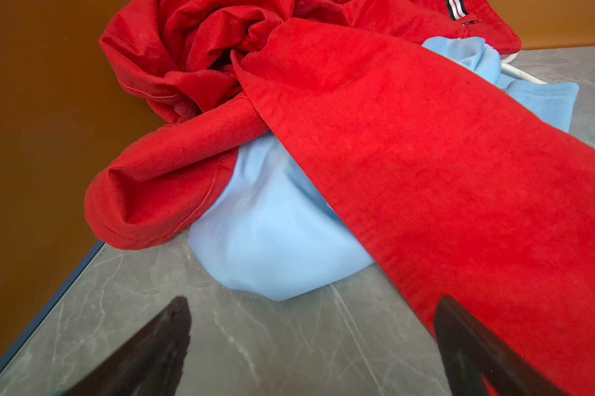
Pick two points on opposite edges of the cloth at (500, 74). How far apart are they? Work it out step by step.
Real size ≈ 14.7 cm
Opposite edges: (429, 39), (572, 109)
Size in pixels = √((572 − 429)² + (109 − 39)²) = 159 px
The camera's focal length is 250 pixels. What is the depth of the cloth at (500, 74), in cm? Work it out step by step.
Distance from the camera = focal length × real size / size in pixels = 250 × 14.7 / 159 = 23.1 cm
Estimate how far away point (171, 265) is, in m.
0.207
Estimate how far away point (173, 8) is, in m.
0.259
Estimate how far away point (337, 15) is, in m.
0.266
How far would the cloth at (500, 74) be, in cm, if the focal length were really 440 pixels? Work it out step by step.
Distance from the camera = focal length × real size / size in pixels = 440 × 14.7 / 159 = 40.7 cm
